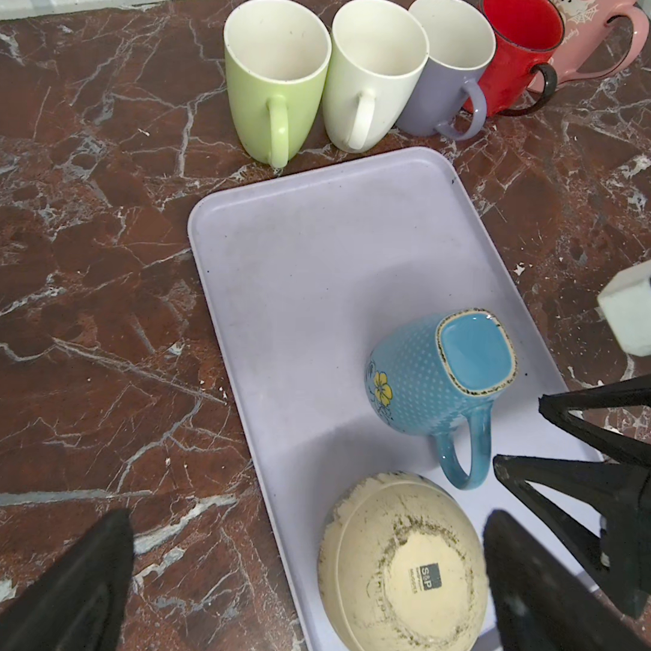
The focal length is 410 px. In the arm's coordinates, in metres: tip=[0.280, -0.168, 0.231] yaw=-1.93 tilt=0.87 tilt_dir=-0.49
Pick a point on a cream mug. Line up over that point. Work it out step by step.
Cream mug: pixel (406, 570)
Spot straight below the gripper: (264, 503)
Gap right in the picture ~ 0.071 m
Gap up in the picture ~ -0.028 m
Picture right, in the arm's axes = (cos(yaw), sin(yaw)) = (cos(-1.93), sin(-1.93)) = (-0.352, -0.936)
Picture up, in the arm's axes = (-sin(yaw), cos(yaw)) = (0.936, -0.352)
Move = gap right * picture right + gap up * picture up = 0.071 * (-0.352, -0.936) + (-0.028) * (0.936, -0.352) = (-0.051, -0.057) m
Target = tip + move = (0.280, -0.168) + (-0.051, -0.057) = (0.229, -0.225) m
Distance to move = sqrt((-0.051)**2 + (-0.057)**2) = 0.076 m
Lined up before moving (within 0.02 m)? 0.076 >= 0.02, so no
